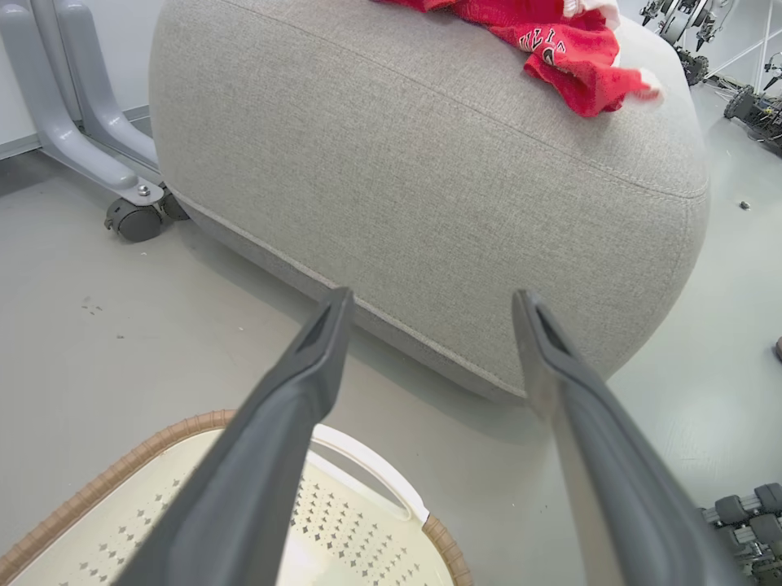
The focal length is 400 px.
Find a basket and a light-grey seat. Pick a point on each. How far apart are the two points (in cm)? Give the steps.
Basket: pixel (371, 542), depth ≈ 29.8 cm
Light-grey seat: pixel (393, 168), depth ≈ 31.5 cm
Difference in the image plane ≈ 28.7 cm
Depth difference = 31.5 − 29.8 = 1.7 cm
Distance = √(difference in the image plane² + depth difference²) = √(28.7² + 1.7²) = 28.8 cm
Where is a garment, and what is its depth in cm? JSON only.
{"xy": [560, 29], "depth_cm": 31.6}
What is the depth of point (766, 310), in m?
0.845
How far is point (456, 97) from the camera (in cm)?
30.0
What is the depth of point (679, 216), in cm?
28.9
